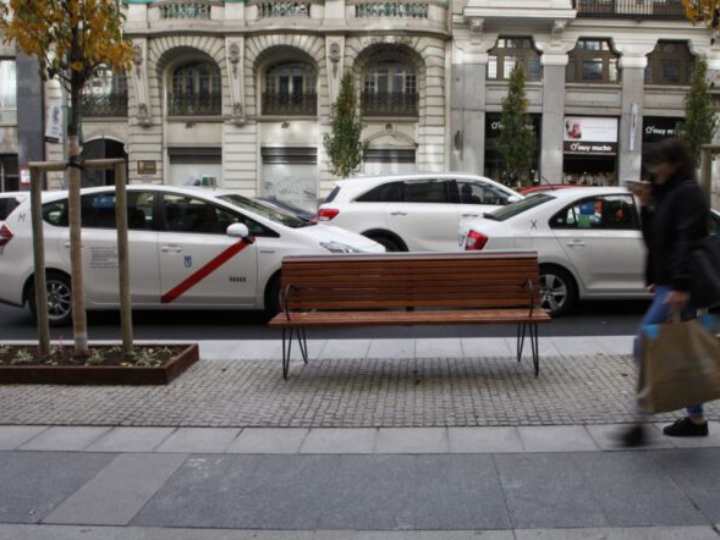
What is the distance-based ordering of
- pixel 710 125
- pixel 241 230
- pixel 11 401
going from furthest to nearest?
1. pixel 710 125
2. pixel 241 230
3. pixel 11 401

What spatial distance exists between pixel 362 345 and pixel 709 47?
1031 inches

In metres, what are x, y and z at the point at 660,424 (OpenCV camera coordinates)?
(2.04, 1.05, 4.97)

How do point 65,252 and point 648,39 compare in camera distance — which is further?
point 648,39

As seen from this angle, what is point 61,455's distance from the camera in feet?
15.8

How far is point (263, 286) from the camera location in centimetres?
874

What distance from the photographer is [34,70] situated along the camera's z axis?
3098 centimetres

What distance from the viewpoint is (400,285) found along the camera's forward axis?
6.57 m

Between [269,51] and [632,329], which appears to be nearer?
[632,329]

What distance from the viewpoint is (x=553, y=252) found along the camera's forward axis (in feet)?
29.4

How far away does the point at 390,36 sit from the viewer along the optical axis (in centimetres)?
2816

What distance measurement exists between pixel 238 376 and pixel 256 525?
295 centimetres

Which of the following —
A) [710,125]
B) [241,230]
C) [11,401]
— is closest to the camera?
[11,401]

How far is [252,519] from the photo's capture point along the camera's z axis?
381 centimetres

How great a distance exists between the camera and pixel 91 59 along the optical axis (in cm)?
664

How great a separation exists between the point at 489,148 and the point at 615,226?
68.4ft

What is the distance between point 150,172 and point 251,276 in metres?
22.9

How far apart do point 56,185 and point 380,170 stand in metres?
12.5

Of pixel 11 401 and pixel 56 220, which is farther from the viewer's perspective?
pixel 56 220

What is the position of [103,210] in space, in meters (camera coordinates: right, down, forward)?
(-3.09, -0.72, 9.13)

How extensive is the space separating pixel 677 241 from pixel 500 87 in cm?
2580

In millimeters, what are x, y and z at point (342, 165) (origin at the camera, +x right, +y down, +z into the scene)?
(-622, -3857, 27470)

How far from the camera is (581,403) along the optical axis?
5.54 m
